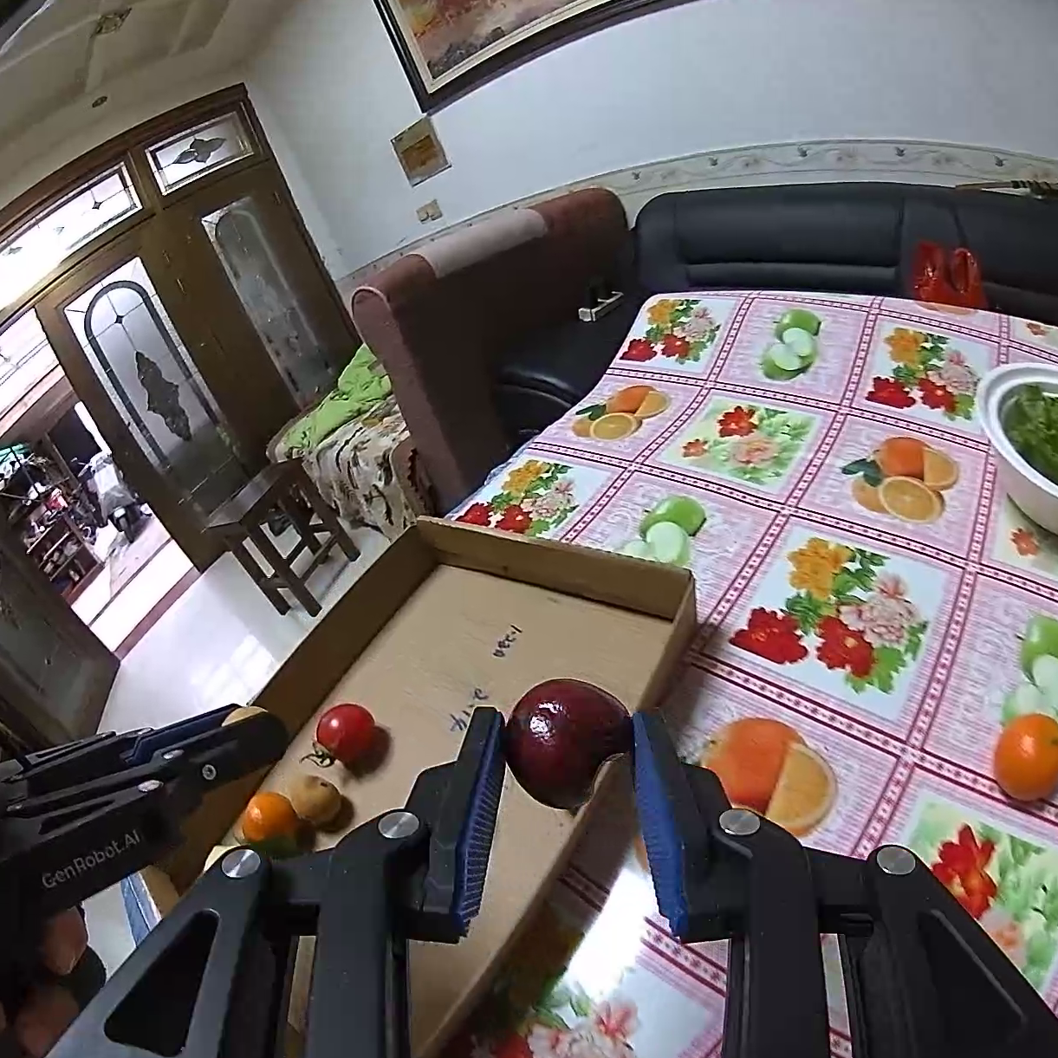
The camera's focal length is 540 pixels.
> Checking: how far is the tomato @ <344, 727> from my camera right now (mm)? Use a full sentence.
The distance from the camera to the tomato @ <344, 727> is 255 mm.
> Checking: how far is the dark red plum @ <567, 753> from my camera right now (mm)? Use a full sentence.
The distance from the camera to the dark red plum @ <567, 753> is 109 mm.
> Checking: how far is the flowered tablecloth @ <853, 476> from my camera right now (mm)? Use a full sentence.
The distance from the camera to the flowered tablecloth @ <853, 476> is 312 mm.
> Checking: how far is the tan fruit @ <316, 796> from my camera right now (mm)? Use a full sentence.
The distance from the camera to the tan fruit @ <316, 796> is 233 mm.
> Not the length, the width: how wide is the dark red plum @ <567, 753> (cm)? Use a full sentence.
The dark red plum @ <567, 753> is approximately 2.8 cm in width.
